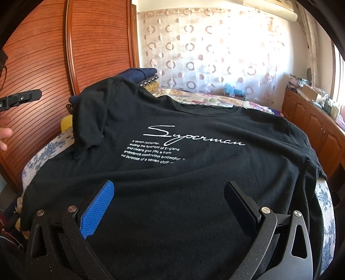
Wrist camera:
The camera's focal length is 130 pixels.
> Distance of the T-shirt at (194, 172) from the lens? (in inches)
6.8
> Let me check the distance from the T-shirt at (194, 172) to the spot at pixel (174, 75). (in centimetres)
212.0
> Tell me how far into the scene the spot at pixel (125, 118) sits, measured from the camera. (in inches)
11.0
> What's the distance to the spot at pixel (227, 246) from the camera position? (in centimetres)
8.7
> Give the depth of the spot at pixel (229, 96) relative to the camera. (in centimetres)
163.3
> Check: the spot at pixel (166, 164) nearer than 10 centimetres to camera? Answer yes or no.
no
